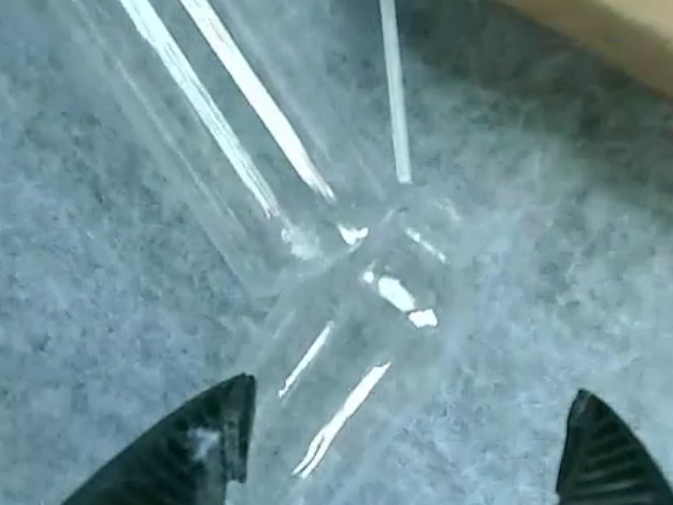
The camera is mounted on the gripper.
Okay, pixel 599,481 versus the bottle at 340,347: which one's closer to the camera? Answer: That's pixel 599,481.
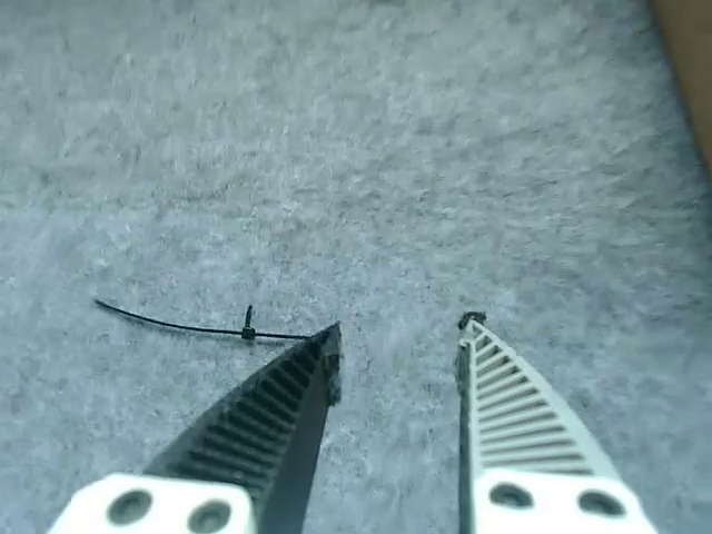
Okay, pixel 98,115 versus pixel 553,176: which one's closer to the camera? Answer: That's pixel 553,176.
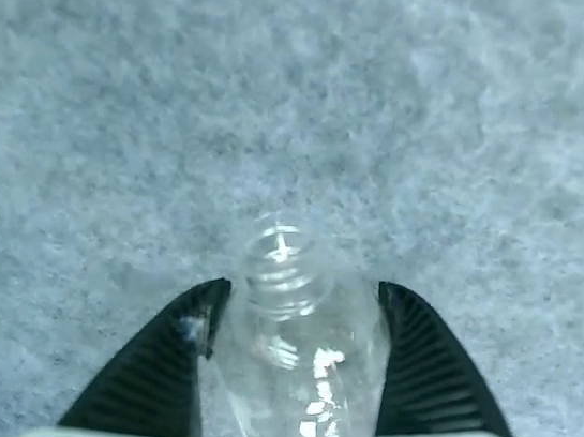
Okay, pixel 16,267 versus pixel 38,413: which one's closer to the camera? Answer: That's pixel 16,267.
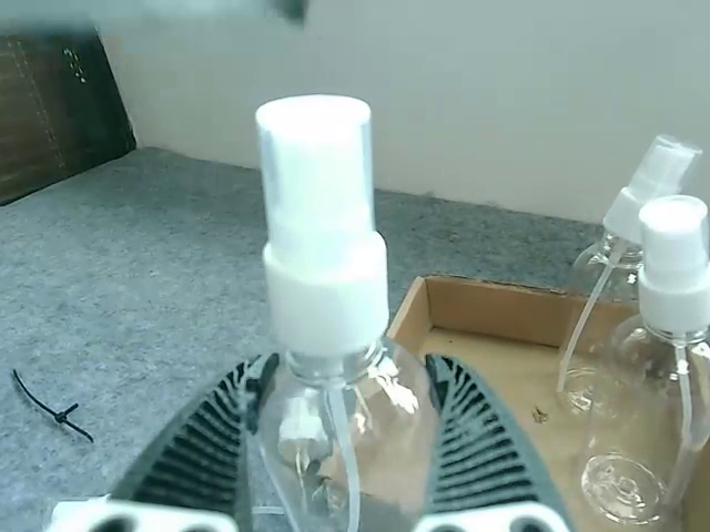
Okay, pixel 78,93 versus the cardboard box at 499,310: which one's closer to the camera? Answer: That's the cardboard box at 499,310.
